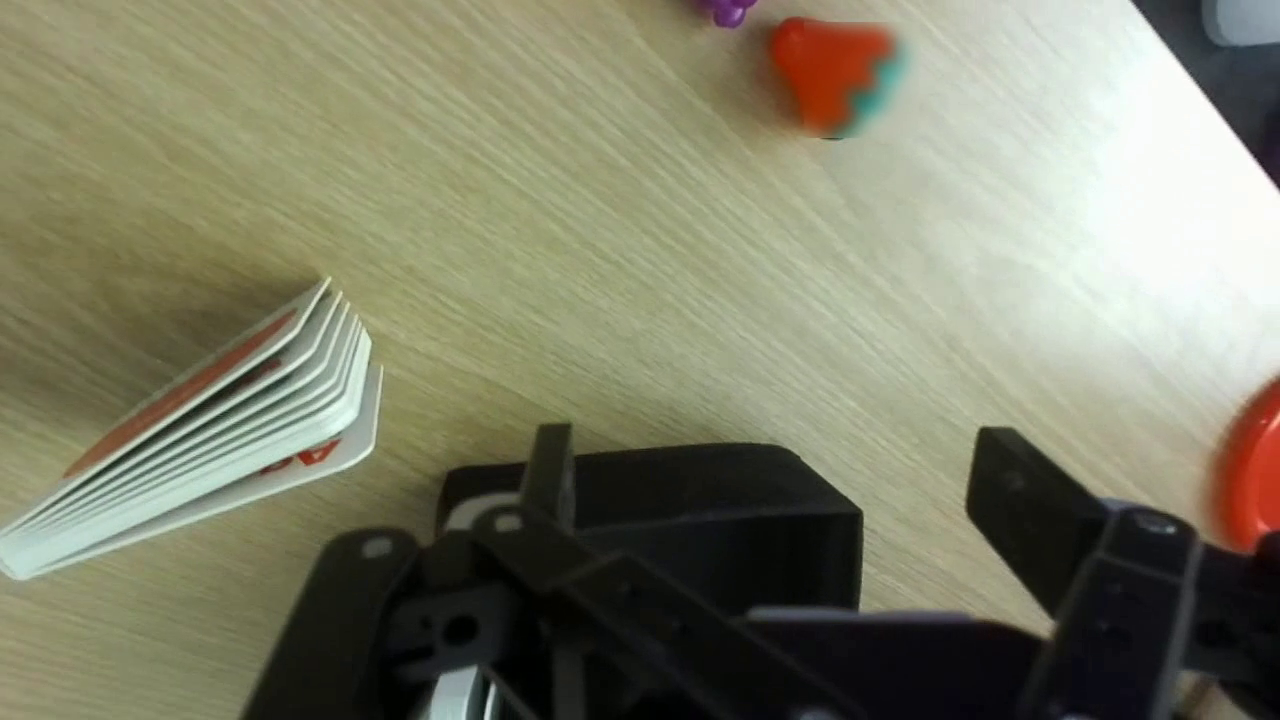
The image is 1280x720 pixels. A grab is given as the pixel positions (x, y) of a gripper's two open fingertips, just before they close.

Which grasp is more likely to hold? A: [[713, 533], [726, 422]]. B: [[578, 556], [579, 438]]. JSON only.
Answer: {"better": "A", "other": "off_balance"}

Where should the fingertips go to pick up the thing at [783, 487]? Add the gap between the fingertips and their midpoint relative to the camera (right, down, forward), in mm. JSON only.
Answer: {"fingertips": [[711, 529], [717, 426]], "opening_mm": 46, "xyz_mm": [31, 47, 302]}

